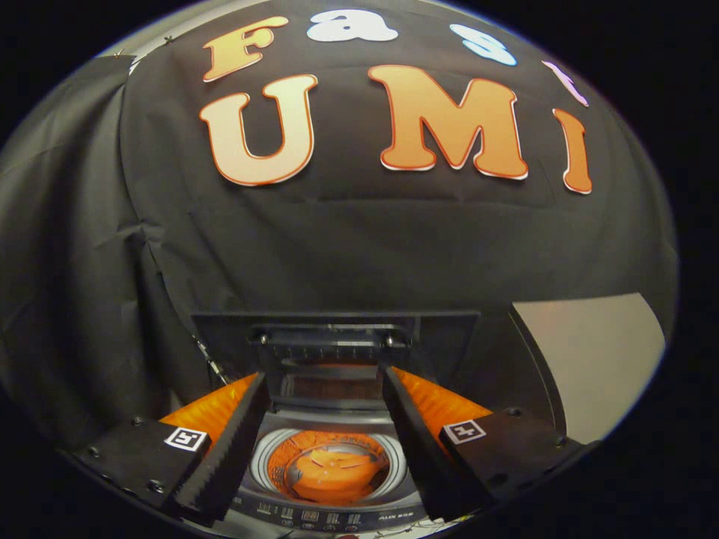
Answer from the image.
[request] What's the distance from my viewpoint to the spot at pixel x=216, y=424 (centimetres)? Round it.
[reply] approximately 7 cm
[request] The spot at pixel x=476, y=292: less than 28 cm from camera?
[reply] no
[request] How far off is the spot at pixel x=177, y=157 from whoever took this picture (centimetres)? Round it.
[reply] approximately 46 cm
